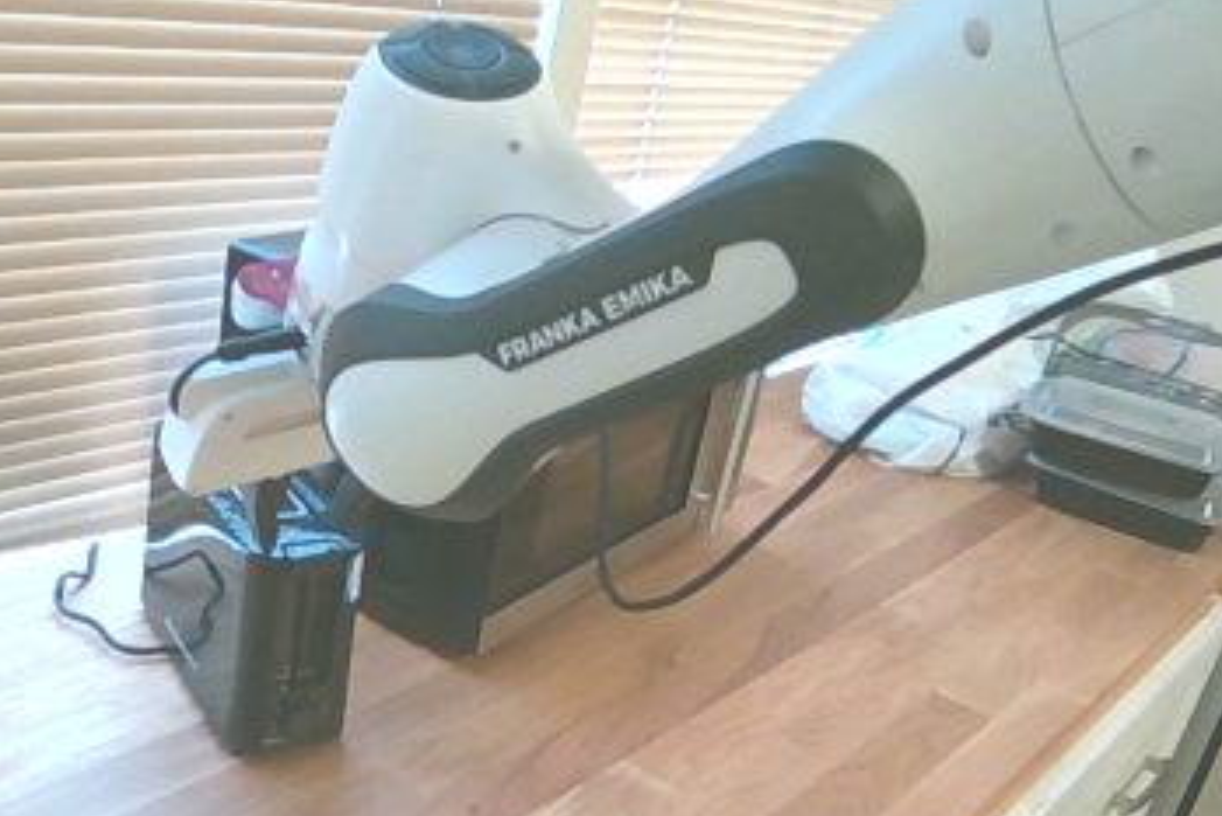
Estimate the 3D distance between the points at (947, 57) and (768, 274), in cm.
7.9
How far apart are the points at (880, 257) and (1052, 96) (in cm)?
6.2
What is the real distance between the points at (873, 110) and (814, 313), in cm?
6.2
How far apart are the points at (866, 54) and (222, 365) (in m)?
0.339
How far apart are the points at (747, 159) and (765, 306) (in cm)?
4.6
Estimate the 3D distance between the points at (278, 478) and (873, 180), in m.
0.414
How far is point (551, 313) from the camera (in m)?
0.479
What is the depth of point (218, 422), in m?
0.677
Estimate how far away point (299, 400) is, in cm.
69.5
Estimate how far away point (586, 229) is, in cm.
57.8
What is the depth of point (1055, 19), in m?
0.391
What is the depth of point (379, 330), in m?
0.529
